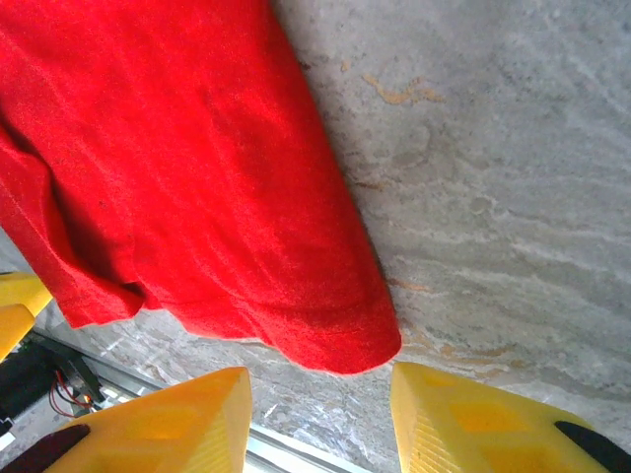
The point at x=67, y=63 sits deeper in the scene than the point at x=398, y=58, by 1.9 inches.
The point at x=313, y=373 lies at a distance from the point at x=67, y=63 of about 5.2 inches.
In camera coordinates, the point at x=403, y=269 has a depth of 3.7 inches.
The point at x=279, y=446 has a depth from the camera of 8.1 inches.
